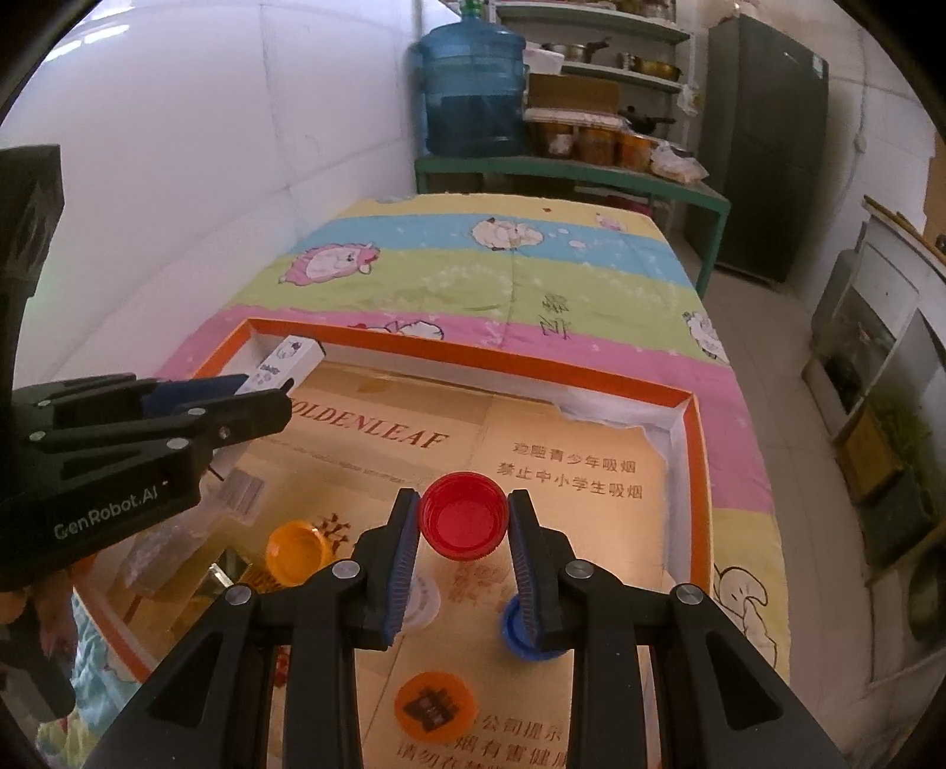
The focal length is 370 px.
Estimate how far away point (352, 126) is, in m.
0.481
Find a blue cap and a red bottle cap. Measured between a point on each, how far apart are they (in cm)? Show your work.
Blue cap: pixel (512, 630), depth ≈ 11.8 cm
Red bottle cap: pixel (463, 518), depth ≈ 11.9 cm
Offset across the image ≈ 5.0 cm
Depth offset = 11.9 − 11.8 = 0.1 cm
Total distance = √(offset across the image² + depth offset²) = √(5.0² + 0.1²) = 5.0 cm
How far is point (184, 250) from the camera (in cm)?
26.2
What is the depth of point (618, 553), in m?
0.142
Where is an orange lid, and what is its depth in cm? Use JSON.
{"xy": [434, 707], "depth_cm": 9.5}
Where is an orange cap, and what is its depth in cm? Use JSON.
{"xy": [295, 552], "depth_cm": 13.9}
